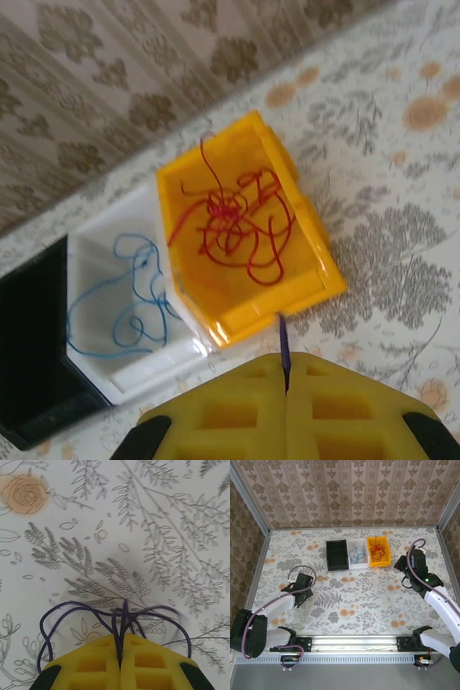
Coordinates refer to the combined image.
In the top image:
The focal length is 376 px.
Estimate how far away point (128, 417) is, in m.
0.365
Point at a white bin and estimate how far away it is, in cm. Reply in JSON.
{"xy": [148, 369], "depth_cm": 32.8}
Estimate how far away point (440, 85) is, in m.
0.366
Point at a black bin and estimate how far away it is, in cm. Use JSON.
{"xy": [19, 350], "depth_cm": 40.3}
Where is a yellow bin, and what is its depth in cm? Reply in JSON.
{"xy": [321, 284], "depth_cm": 29.5}
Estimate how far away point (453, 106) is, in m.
0.349
